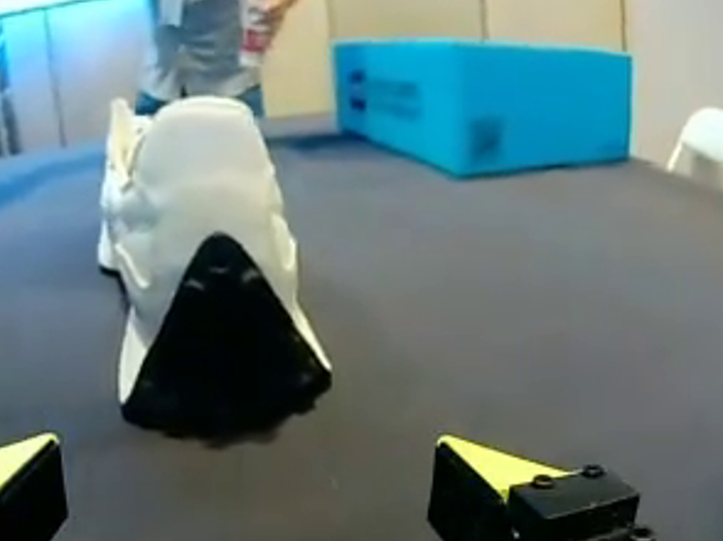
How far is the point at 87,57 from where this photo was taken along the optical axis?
171.5 centimetres

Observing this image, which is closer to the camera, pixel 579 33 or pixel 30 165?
pixel 30 165

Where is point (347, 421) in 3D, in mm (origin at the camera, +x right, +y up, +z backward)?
(-4, -61, -204)

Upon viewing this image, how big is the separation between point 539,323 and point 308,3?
7.300 feet

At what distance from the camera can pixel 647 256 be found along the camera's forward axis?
349 millimetres

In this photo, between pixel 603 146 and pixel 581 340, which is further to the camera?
pixel 603 146

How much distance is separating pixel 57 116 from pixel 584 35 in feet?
8.283

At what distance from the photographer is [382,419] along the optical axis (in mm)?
205

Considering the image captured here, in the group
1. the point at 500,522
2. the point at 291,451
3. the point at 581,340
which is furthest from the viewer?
the point at 581,340

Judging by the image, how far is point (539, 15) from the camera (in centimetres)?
227.3

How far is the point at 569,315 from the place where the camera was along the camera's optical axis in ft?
0.912

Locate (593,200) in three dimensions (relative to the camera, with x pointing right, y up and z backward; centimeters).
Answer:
(23.1, 6.5, -47.1)

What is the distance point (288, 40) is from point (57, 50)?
985 millimetres

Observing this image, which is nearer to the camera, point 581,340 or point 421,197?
point 581,340

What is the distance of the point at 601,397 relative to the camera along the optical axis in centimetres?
21.3

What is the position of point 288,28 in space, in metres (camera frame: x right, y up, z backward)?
(-0.278, 1.048, -2.057)

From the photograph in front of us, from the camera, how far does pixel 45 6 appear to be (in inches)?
56.76

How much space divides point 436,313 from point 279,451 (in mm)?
128

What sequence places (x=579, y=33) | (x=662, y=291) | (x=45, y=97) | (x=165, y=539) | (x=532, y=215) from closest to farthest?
(x=165, y=539)
(x=662, y=291)
(x=532, y=215)
(x=45, y=97)
(x=579, y=33)

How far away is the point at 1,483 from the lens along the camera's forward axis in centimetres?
7.3

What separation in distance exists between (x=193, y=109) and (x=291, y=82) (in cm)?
214.2

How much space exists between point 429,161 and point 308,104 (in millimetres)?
1822

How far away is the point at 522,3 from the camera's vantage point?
2.288 meters
